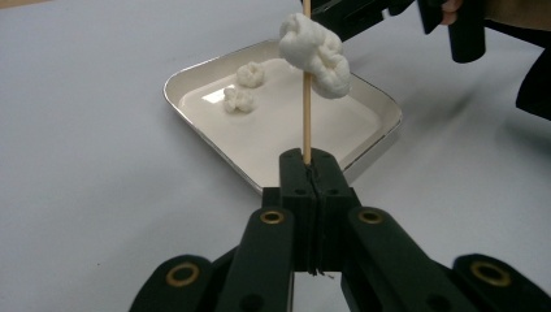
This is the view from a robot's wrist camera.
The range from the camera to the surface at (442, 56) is 0.347 m.
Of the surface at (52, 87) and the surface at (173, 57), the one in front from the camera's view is the surface at (52, 87).
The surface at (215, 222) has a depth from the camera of 0.166 m.
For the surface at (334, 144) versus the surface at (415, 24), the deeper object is the surface at (415, 24).
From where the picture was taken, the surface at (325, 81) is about 0.106 m away.
